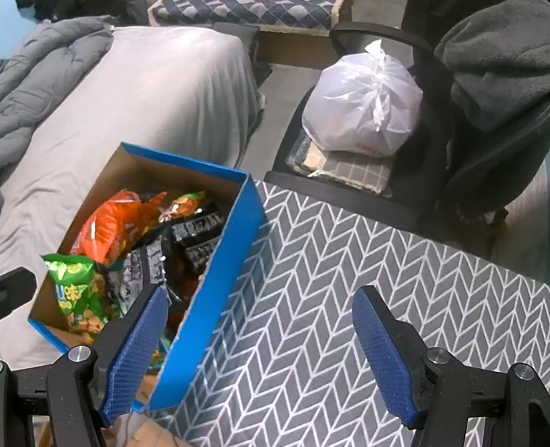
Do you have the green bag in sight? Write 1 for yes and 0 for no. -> 1
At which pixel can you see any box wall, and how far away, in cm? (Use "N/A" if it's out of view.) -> (x=216, y=305), 39.2 centimeters
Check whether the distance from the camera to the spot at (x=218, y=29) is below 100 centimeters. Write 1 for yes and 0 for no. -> 0
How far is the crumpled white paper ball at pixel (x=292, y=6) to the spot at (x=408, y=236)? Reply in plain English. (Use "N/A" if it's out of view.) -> N/A
